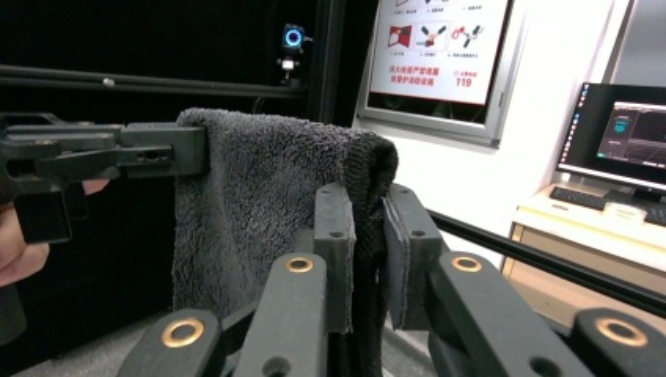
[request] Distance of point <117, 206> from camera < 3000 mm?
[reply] Yes
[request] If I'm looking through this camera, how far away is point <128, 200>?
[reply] 1149 mm
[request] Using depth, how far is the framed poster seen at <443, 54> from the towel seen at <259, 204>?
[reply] 1267 mm
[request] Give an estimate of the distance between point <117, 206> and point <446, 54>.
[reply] 1261 mm
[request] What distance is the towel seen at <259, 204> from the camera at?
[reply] 161 mm
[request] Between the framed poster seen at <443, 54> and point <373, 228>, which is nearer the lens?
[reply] Point <373, 228>
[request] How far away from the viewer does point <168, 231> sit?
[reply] 1287 mm
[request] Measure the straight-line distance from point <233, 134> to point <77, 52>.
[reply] 969 mm
